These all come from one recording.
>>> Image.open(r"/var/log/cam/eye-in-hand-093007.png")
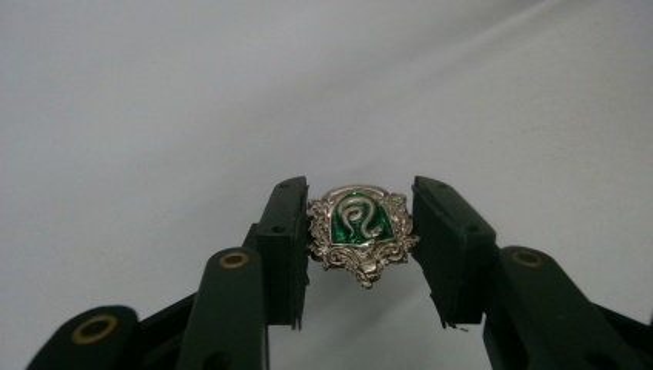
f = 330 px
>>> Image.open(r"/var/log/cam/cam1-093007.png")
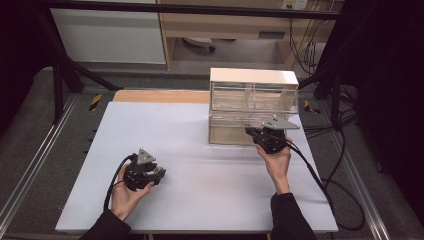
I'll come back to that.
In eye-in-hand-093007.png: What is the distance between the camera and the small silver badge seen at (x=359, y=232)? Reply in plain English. The small silver badge seen at (x=359, y=232) sits about 3.4 inches away.
